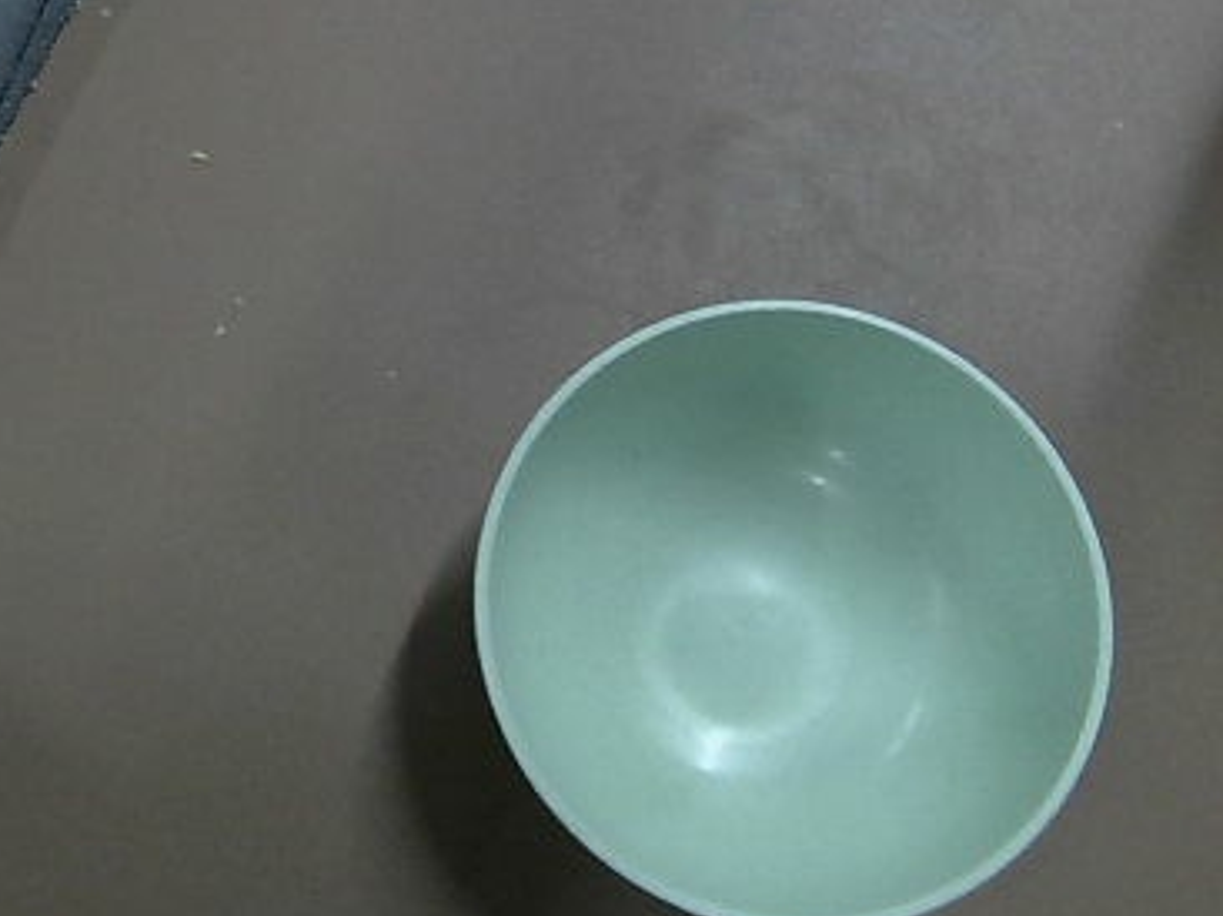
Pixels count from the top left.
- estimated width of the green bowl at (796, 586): 13.4 centimeters
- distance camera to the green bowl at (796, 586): 37.4 centimeters
